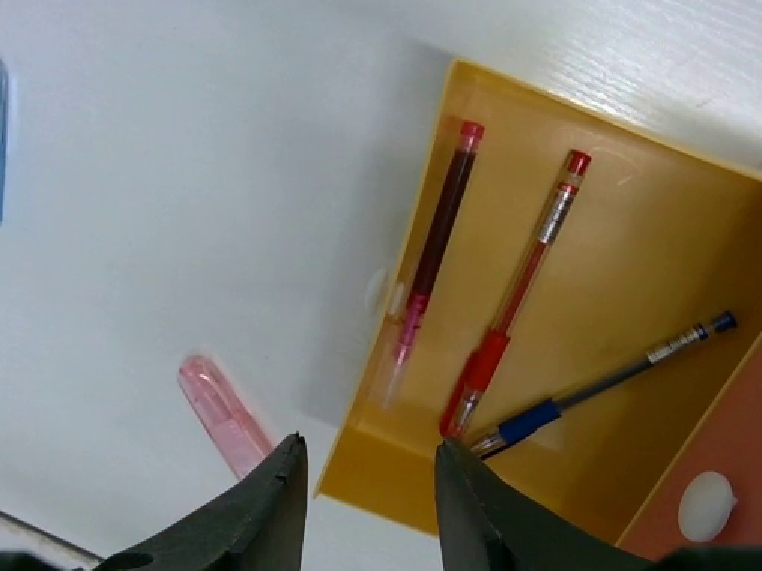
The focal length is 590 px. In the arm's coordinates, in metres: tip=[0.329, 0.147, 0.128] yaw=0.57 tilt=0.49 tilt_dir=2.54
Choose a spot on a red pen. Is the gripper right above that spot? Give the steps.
Red pen: pixel (483, 362)
Spot straight below the gripper: (435, 292)
Gap right in the picture: about 0.024 m
Gap up in the picture: about -0.032 m
Picture right, in the arm's axes = (cos(yaw), sin(yaw)) = (cos(0.57), sin(0.57)) = (0.842, 0.540)
Picture up, in the arm's axes = (-sin(yaw), cos(yaw)) = (-0.540, 0.842)
Move = gap right * picture right + gap up * picture up = 0.024 * (0.842, 0.540) + (-0.032) * (-0.540, 0.842) = (0.037, -0.014) m
New position = tip + move = (0.329, 0.147) + (0.037, -0.014) = (0.366, 0.133) m
Distance to move = sqrt(0.037^2 + (-0.014)^2) = 0.040 m
Lined up (within 0.02 m)? 0.040 >= 0.02, so no
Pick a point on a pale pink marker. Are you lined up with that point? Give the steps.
Pale pink marker: pixel (239, 438)
Spot straight below the gripper: (435, 292)
Gap right in the picture: about -0.104 m
Gap up in the picture: about -0.086 m
Picture right, in the arm's axes = (cos(yaw), sin(yaw)) = (cos(0.57), sin(0.57)) = (0.842, 0.540)
Picture up, in the arm's axes = (-sin(yaw), cos(yaw)) = (-0.540, 0.842)
Move = gap right * picture right + gap up * picture up = -0.104 * (0.842, 0.540) + (-0.086) * (-0.540, 0.842) = (-0.041, -0.129) m
New position = tip + move = (0.329, 0.147) + (-0.041, -0.129) = (0.288, 0.018) m
Distance to move = sqrt((-0.041)^2 + (-0.129)^2) = 0.135 m
Lined up (within 0.02 m)? 0.135 >= 0.02, so no
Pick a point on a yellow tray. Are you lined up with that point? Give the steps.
Yellow tray: pixel (677, 238)
Spot straight below the gripper: (435, 292)
Gap right in the picture: about 0.101 m
Gap up in the picture: about 0.029 m
Picture right, in the arm's axes = (cos(yaw), sin(yaw)) = (cos(0.57), sin(0.57)) = (0.842, 0.540)
Picture up, in the arm's axes = (-sin(yaw), cos(yaw)) = (-0.540, 0.842)
Move = gap right * picture right + gap up * picture up = 0.101 * (0.842, 0.540) + 0.029 * (-0.540, 0.842) = (0.069, 0.079) m
New position = tip + move = (0.329, 0.147) + (0.069, 0.079) = (0.398, 0.226) m
Distance to move = sqrt(0.069^2 + 0.079^2) = 0.105 m
Lined up (within 0.02 m)? 0.105 >= 0.02, so no
